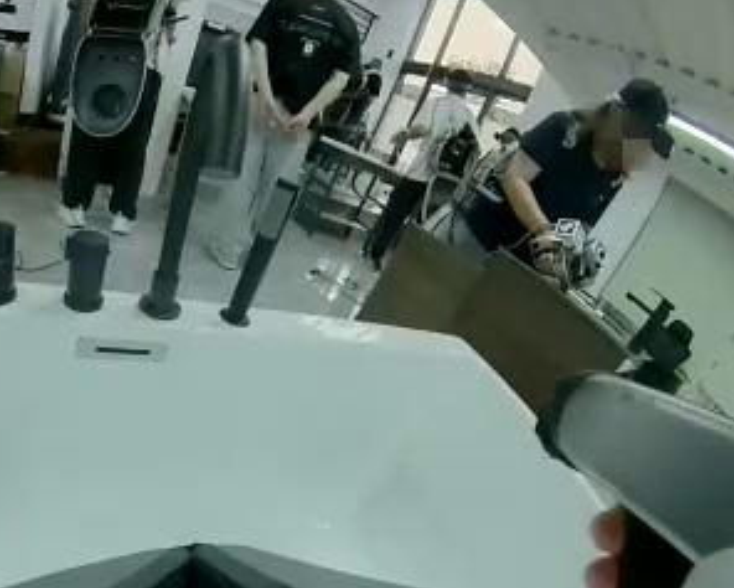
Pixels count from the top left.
<question>How much farther from the camera is point x=345, y=63 than point x=494, y=241?
[A] 0.12 m
[B] 0.27 m</question>
<answer>[B]</answer>
<question>How much farther from the camera is point x=345, y=38 than point x=50, y=351?
[A] 0.56 m
[B] 1.35 m
[C] 0.87 m
[D] 0.36 m</question>
<answer>[B]</answer>
<question>How much farther from the camera is point x=274, y=33 than point x=43, y=234?
[A] 0.26 m
[B] 0.08 m
[C] 0.14 m</question>
<answer>[A]</answer>
<question>Give the depth of point x=291, y=11 relative to the camera.
[A] 2.42 m
[B] 1.53 m
[C] 6.01 m
[D] 3.81 m</question>
<answer>[B]</answer>
<question>Find the real distance, not the image one, between point x=345, y=63 and point x=43, y=234.
[A] 0.77 m
[B] 1.65 m
[C] 0.35 m</question>
<answer>[B]</answer>
<question>I'm wondering how far point x=50, y=351 is from point x=345, y=38.
[A] 1.86 m
[B] 0.91 m</question>
<answer>[A]</answer>
<question>Please determine how far apart point x=274, y=33 and point x=291, y=11 are.
[A] 0.18 m
[B] 0.37 m
[C] 0.26 m
[D] 0.13 m</question>
<answer>[D]</answer>
